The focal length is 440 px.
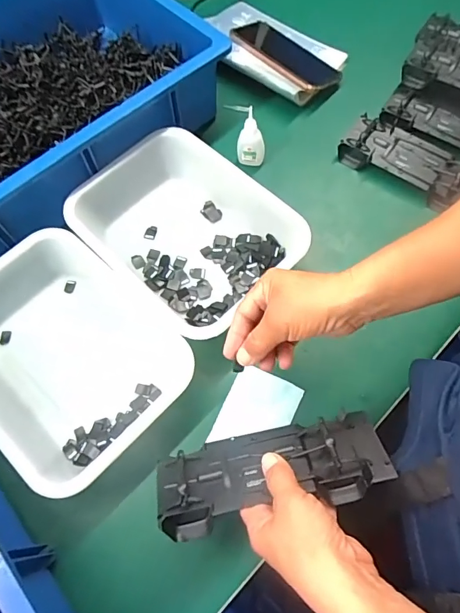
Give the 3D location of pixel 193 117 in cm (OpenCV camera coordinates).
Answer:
(-5.2, -26.6, 62.0)

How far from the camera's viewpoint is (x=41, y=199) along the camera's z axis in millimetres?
530

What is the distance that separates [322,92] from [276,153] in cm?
12.1

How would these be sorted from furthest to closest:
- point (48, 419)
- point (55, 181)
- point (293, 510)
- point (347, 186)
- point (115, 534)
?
point (347, 186) → point (55, 181) → point (48, 419) → point (115, 534) → point (293, 510)

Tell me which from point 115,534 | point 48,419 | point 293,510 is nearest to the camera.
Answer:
point 293,510

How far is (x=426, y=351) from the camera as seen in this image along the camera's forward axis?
1.516 feet

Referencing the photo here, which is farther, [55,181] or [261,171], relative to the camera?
[261,171]

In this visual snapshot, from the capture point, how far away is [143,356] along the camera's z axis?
19.51 inches

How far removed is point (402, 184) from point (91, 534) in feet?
1.741

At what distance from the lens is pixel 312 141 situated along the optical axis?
2.006 feet

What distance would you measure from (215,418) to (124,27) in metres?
0.584

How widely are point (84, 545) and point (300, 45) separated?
72.3 cm

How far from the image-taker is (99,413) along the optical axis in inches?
18.44

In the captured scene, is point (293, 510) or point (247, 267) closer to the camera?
point (293, 510)

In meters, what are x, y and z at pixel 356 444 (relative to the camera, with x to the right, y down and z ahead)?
(0.109, 0.119, 0.380)

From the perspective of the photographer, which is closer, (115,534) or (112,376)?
(115,534)

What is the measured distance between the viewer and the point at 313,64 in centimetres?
65.8

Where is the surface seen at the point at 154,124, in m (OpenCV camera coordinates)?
(-0.091, -0.219, 0.528)

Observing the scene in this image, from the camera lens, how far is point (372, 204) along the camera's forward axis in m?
0.570

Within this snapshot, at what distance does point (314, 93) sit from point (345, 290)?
39.3 centimetres

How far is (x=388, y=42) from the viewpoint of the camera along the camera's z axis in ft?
2.379

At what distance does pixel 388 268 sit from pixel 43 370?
0.382 metres

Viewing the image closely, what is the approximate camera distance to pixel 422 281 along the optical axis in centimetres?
33.4
